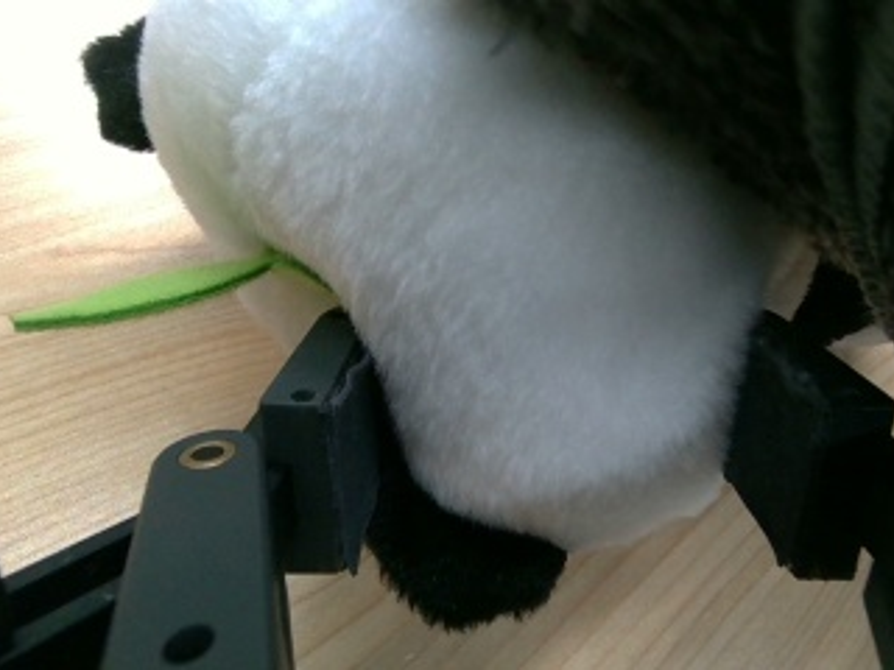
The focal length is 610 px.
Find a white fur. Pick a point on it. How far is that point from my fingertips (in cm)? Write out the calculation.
Where the fingertips would meet: at (537, 345), depth ~ 11.2 cm
White fur: at (537, 252), depth ~ 9.1 cm
Ahead = object depth - fingertip depth = 9.1 - 11.2 = -2.1 cm
Right of the fingertips ~ -0.2 cm
Down from the fingertips ~ -1.4 cm
Straight-line distance = sqrt(ahead**2 + right**2 + down**2) = sqrt((-2.1)**2 + (-0.2)**2 + (-1.4)**2) = 2.5 cm
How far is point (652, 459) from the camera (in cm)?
8.4
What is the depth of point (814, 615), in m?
0.16
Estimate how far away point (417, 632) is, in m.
0.13
